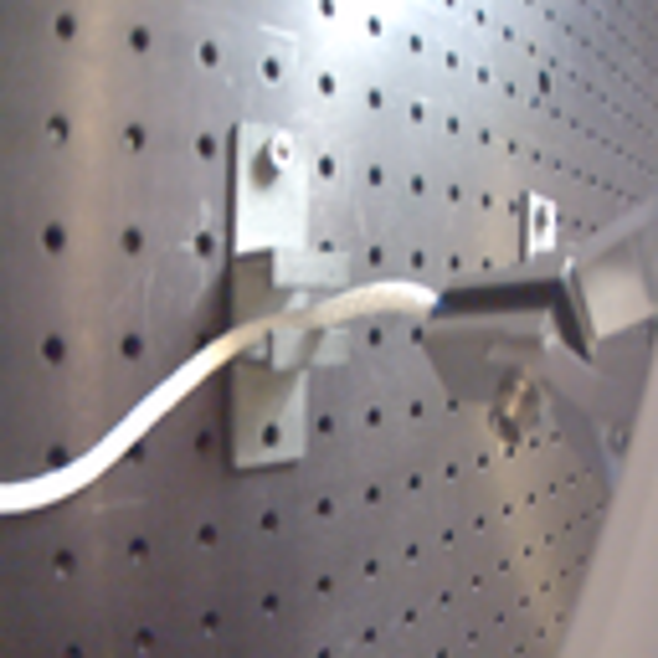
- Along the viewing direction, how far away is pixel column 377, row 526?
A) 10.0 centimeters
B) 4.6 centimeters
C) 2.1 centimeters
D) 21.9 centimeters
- D) 21.9 centimeters
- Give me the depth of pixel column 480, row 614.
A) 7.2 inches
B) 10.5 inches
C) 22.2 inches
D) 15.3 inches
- B) 10.5 inches
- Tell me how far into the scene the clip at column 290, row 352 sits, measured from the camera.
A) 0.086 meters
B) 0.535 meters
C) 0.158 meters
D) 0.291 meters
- C) 0.158 meters
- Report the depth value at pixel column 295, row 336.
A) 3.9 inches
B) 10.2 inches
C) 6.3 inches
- C) 6.3 inches
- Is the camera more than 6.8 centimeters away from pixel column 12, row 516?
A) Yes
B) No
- A) Yes
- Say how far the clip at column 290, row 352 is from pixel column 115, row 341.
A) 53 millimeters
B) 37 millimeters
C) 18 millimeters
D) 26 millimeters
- A) 53 millimeters
